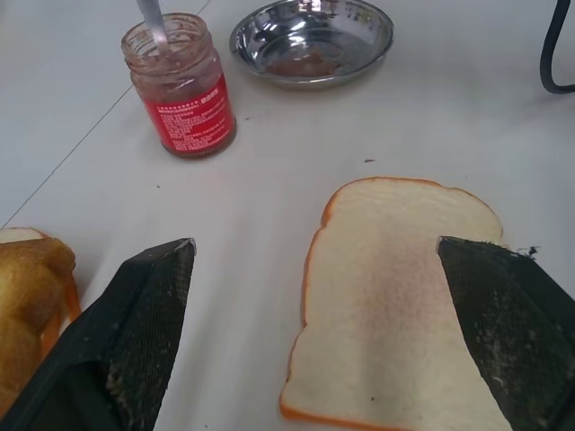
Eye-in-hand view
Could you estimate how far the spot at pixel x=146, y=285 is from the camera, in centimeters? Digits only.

6.9

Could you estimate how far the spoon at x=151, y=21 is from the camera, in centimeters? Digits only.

19.6

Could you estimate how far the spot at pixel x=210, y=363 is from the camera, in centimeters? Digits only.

17.0

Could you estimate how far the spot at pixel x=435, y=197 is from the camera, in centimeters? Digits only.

20.0

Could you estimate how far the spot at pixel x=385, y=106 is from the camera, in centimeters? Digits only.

26.9

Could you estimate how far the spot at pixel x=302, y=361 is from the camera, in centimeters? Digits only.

15.6

